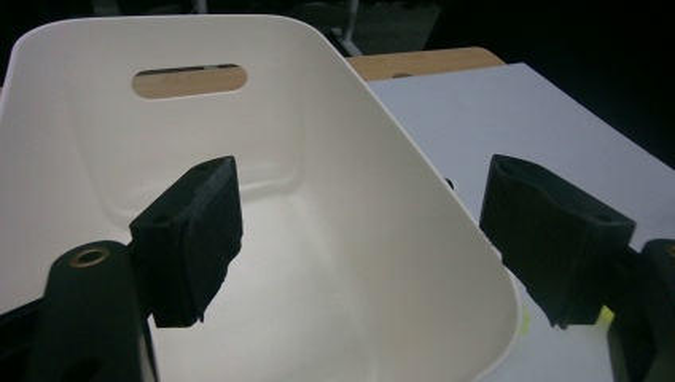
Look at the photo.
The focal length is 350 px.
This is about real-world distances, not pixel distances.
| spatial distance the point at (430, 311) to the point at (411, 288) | 1.9 cm |
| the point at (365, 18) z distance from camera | 224.5 cm |
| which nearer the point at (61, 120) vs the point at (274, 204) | the point at (61, 120) |
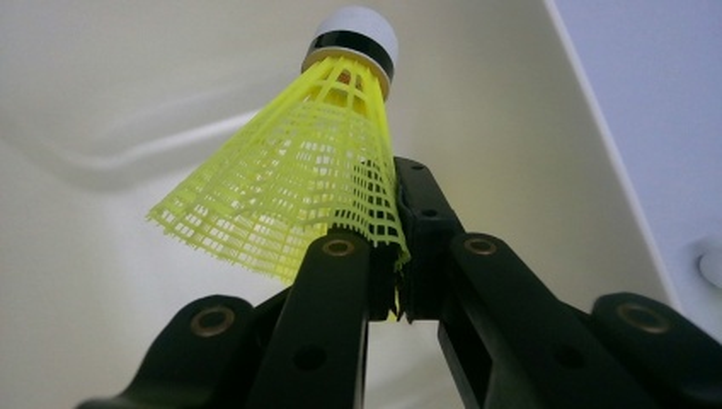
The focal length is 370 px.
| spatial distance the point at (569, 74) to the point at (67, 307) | 33.6 cm |
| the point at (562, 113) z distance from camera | 24.9 cm |
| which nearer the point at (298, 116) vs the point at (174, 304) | the point at (298, 116) |
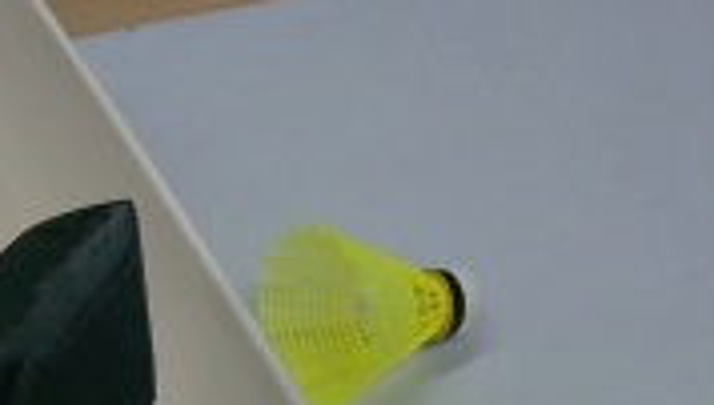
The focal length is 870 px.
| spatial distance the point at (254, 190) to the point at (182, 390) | 19.9 cm |
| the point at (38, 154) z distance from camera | 22.7 cm |
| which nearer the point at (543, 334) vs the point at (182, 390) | the point at (182, 390) |
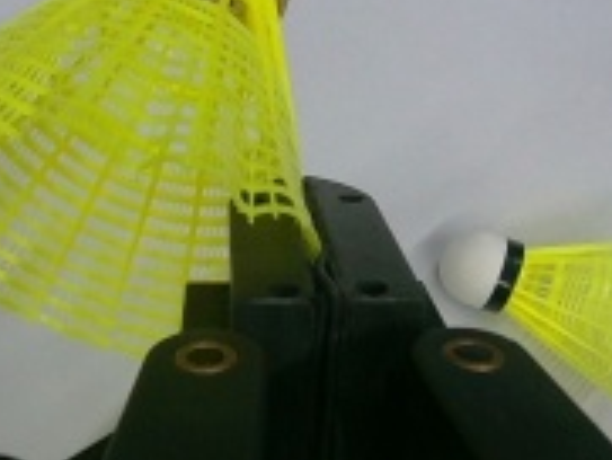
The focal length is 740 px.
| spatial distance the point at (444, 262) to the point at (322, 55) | 8.8 cm |
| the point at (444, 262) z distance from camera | 26.6 cm |
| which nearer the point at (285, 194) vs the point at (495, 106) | the point at (285, 194) |
